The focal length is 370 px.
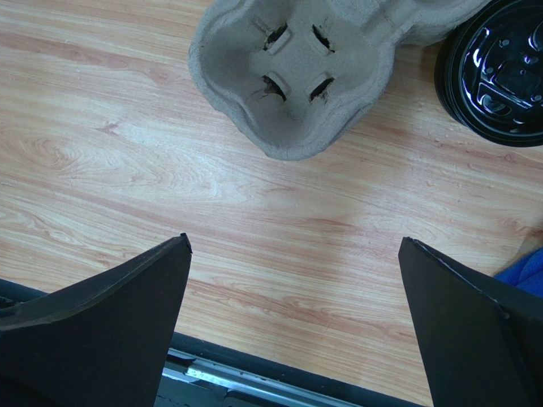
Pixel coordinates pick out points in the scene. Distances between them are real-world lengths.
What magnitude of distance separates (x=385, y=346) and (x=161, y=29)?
364mm

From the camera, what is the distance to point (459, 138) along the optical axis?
0.292 meters

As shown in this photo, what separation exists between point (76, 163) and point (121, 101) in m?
0.084

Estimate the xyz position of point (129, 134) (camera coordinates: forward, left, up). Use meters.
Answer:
(0.360, 0.137, 0.066)

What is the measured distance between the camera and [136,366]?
4.13 inches

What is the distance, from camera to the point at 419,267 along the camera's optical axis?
0.122m

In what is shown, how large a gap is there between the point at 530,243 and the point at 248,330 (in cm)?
27.9

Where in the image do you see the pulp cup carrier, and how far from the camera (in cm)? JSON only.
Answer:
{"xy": [312, 85], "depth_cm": 24.3}

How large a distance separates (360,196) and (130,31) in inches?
10.03

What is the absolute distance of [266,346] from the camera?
384 millimetres

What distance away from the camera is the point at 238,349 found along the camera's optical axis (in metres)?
0.392

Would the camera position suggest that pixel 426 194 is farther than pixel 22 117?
No

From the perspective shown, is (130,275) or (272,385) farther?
(272,385)

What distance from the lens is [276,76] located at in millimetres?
246

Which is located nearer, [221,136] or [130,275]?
[130,275]

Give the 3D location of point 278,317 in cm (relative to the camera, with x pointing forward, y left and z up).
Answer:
(37.2, -0.8, -11.7)

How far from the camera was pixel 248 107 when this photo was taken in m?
0.221

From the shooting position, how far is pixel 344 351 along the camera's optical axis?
1.195 feet
